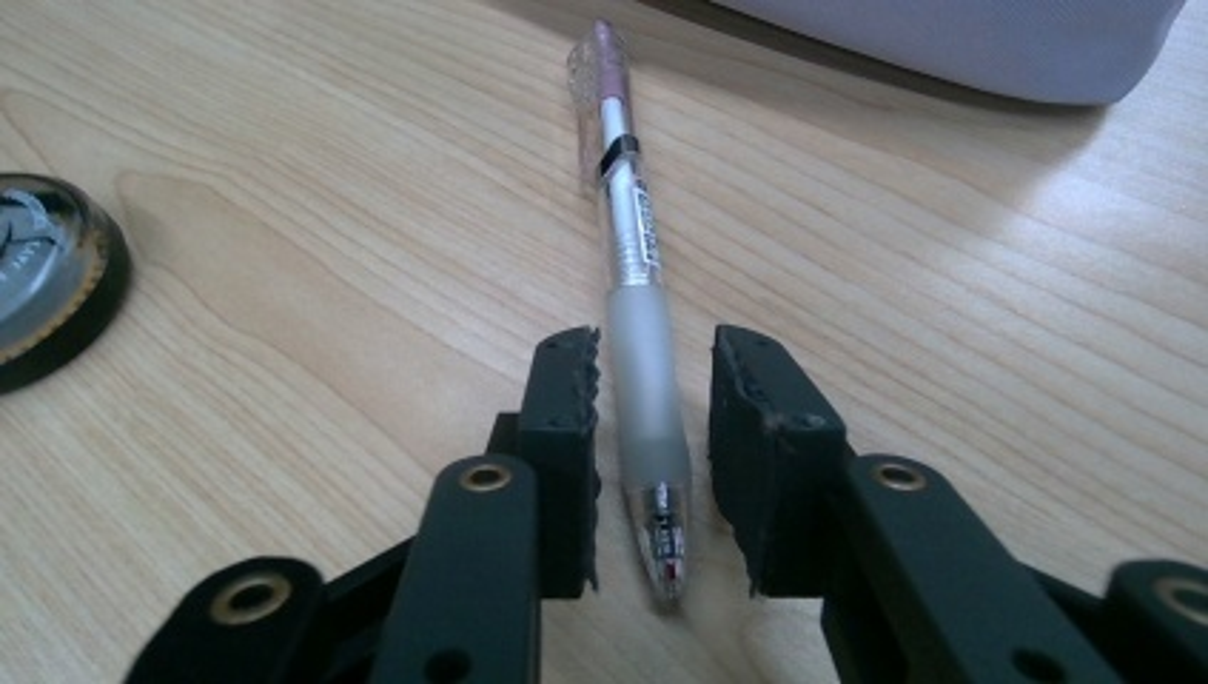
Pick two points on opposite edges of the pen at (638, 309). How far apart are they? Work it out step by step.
True size ~ 1.1 cm
Edges: (608, 313), (665, 306)
Size in pixels = sqrt((665 - 608)**2 + (313 - 306)**2) = 57 px
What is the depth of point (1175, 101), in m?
0.158
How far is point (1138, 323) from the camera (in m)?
0.123
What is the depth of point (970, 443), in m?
0.110
